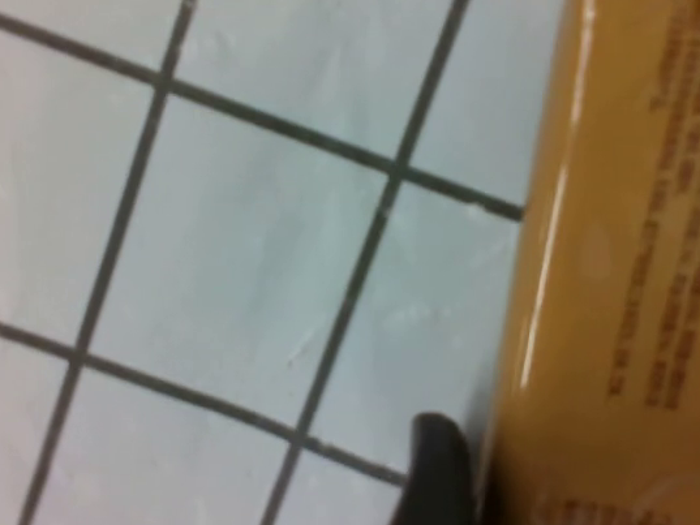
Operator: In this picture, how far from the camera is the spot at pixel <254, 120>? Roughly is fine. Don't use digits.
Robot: thirteen centimetres
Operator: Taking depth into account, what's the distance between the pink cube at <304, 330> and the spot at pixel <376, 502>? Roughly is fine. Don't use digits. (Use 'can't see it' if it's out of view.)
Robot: can't see it
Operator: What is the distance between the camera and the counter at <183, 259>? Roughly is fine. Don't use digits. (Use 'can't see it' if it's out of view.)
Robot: thirteen centimetres
